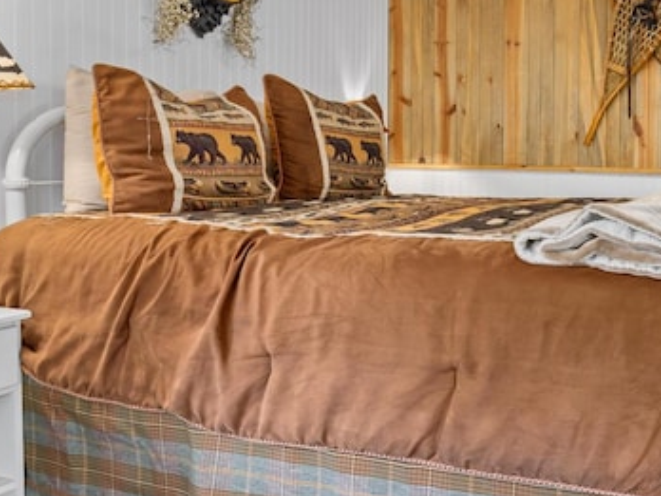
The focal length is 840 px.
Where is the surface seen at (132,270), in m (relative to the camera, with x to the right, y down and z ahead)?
(-0.43, 0.05, 1.91)

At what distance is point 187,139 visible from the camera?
2.41 meters

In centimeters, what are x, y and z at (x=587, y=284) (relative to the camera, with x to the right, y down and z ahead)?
(43, 6, 136)

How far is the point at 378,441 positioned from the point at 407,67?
3.19 m

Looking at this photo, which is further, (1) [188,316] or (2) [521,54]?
(2) [521,54]

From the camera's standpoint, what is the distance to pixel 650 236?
134cm

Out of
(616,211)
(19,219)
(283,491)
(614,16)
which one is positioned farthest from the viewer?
(614,16)

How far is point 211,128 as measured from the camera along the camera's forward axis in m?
2.49

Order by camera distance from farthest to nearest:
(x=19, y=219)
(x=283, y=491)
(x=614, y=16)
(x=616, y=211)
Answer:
(x=614, y=16) > (x=19, y=219) > (x=283, y=491) > (x=616, y=211)

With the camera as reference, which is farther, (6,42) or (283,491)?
(6,42)

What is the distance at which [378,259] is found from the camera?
1.59 meters

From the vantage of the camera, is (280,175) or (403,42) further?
(403,42)

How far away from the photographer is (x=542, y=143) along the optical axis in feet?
13.4

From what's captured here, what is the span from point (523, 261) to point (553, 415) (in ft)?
0.87

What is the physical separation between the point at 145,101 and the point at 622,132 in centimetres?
242

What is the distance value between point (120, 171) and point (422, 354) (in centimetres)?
114

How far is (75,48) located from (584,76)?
7.70 feet

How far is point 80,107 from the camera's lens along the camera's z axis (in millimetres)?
2449

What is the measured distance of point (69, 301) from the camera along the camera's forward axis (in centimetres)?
202

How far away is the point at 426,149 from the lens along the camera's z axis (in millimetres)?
4440

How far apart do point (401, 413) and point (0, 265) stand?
1.17 metres

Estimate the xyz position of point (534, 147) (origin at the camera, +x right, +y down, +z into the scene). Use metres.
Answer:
(1.02, -0.50, 4.11)

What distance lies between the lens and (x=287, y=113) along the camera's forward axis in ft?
9.42
